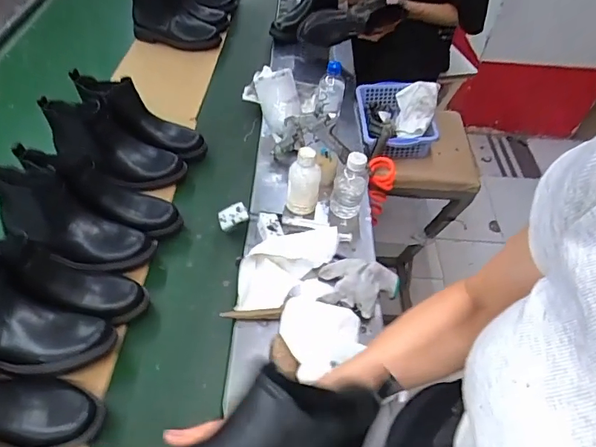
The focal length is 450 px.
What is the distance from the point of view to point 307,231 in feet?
2.58

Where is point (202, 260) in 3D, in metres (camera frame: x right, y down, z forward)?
(-0.175, 0.068, 0.826)

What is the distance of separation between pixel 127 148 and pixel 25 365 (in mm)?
461

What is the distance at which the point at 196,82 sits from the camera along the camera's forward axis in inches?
54.26

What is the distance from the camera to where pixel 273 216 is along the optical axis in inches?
32.17

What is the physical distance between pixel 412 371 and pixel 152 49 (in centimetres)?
116.1

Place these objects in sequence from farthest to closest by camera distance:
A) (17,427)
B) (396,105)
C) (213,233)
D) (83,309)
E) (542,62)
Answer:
(542,62), (396,105), (213,233), (83,309), (17,427)

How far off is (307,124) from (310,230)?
0.793ft

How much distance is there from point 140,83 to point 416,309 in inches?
44.88

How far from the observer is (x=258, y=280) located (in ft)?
2.40

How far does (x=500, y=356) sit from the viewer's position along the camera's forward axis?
27.5cm

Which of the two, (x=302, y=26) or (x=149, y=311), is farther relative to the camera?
(x=302, y=26)

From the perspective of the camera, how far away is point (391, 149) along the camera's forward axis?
1.04 m

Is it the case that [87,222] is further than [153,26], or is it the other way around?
[153,26]

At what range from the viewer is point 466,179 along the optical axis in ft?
3.54

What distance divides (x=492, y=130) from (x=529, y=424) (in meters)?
2.54

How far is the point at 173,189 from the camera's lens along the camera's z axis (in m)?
0.91

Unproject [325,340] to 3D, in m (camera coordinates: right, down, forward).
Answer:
(0.040, 0.175, 0.676)

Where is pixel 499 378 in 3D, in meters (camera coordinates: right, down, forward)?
(0.119, 0.092, 0.269)

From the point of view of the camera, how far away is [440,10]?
4.342 ft

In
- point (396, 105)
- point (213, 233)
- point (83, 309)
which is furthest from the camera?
point (396, 105)

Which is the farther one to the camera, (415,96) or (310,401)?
(415,96)

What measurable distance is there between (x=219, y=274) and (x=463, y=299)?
1.579 ft
